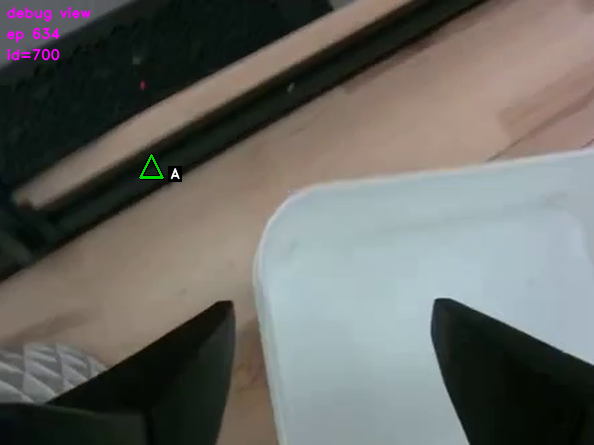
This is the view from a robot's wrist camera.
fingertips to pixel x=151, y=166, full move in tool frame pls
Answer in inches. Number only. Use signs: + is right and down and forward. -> [-3.6, -0.6, 5.8]
